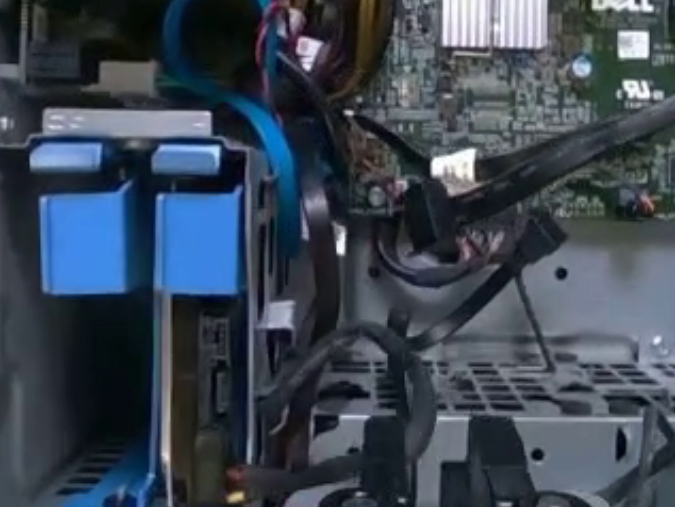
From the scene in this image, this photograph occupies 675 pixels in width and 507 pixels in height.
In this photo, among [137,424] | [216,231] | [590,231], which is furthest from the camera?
[590,231]

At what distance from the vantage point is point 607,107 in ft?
1.14

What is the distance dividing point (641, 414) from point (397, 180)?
0.435ft

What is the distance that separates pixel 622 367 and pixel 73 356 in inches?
8.62

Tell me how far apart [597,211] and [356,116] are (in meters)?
0.11

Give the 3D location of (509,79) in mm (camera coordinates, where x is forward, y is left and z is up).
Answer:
(346, -72, 73)

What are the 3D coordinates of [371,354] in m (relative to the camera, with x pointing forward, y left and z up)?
(0.364, -0.015, -0.043)

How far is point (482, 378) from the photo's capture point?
0.34 metres

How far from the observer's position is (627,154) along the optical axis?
34.8 centimetres

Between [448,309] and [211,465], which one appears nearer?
[211,465]

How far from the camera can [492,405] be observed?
29.5 cm

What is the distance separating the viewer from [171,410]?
23.0 cm

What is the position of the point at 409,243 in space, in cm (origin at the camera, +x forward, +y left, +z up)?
(36.0, -3.1, 0.4)

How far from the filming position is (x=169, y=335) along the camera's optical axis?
0.23 metres

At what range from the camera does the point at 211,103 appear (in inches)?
10.83

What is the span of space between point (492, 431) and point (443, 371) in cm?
19.4

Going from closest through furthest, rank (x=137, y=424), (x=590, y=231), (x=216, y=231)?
(x=216, y=231) < (x=137, y=424) < (x=590, y=231)

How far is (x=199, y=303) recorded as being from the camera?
227mm

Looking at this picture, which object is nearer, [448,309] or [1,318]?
[1,318]

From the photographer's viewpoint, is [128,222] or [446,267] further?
[446,267]

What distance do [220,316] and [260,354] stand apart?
0.03 meters

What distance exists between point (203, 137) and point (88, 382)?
131 millimetres

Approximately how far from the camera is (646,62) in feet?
1.13
